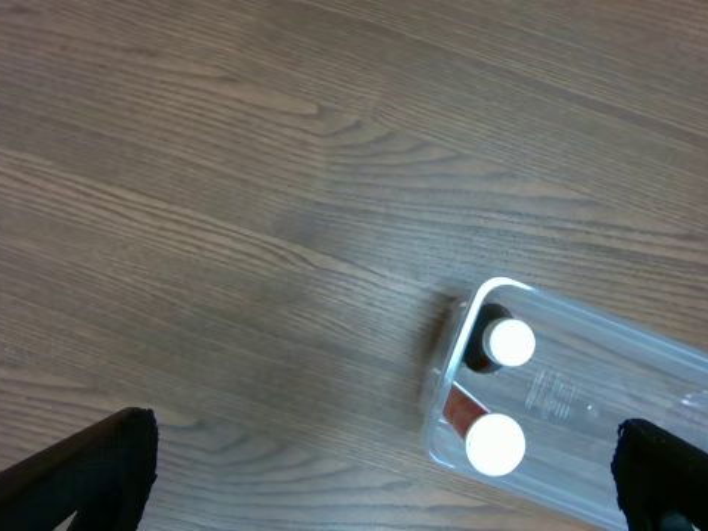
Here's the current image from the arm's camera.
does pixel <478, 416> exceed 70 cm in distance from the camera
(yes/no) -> No.
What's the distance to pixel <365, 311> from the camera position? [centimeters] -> Roughly 41 cm from the viewpoint.
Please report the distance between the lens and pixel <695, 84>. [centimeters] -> Looks like 43 cm.
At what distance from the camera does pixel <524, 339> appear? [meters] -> It's about 0.29 m away.
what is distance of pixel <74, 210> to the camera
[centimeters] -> Looks like 41 cm.
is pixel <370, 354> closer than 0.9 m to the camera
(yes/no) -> Yes.
